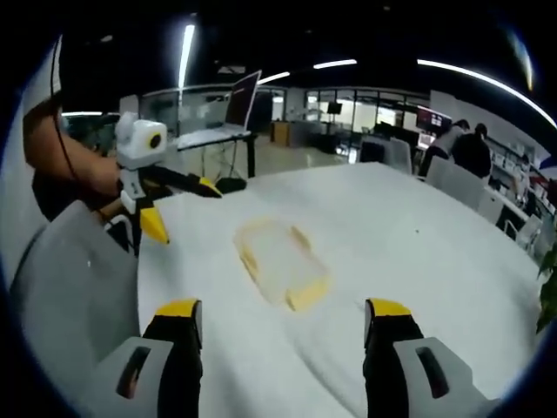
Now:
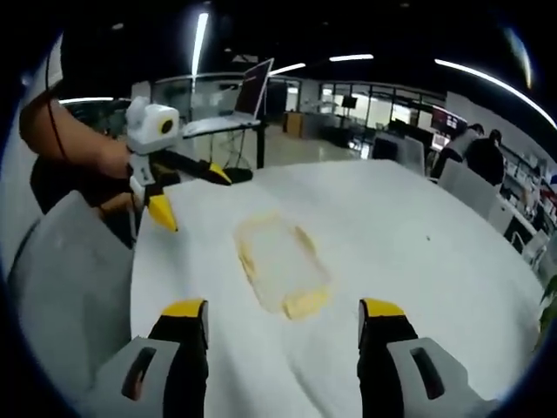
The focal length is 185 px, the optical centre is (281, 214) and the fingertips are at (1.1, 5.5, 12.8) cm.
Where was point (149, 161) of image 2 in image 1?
[138, 176]
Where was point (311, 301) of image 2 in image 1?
[312, 293]
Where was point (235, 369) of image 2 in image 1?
[240, 363]
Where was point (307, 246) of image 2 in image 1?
[304, 244]
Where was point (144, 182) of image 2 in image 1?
[134, 196]
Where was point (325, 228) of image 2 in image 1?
[319, 228]
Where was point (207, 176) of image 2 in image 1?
[196, 190]
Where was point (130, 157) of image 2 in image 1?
[121, 172]
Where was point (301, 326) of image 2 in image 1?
[305, 315]
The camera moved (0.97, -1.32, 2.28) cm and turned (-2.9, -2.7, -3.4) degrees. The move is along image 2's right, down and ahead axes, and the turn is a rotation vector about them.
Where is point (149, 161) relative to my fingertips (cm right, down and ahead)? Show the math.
Same point in image 1: (138, 176)
Lens distortion: too large to triangulate
Estimated depth ≈ 20.6 cm
Right of the camera ≈ -18.9 cm
Down from the camera ≈ -7.6 cm
Offset = (right, down, depth) − fingertips = (-18.9, -7.6, 20.6) − (1.1, 5.5, 12.8) = (-20.0, -13.1, 7.8) cm
Would the fingertips close on that exact spot? no
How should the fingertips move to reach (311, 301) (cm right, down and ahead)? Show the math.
Same point in image 1: (312, 293)
Lens distortion: too large to triangulate
Estimated depth ≈ 22.3 cm
Right of the camera ≈ 3.9 cm
Down from the camera ≈ 11.5 cm
Offset = (right, down, depth) − fingertips = (3.9, 11.5, 22.3) − (1.1, 5.5, 12.8) = (2.8, 6.0, 9.5) cm
Would the fingertips close on that exact spot? no
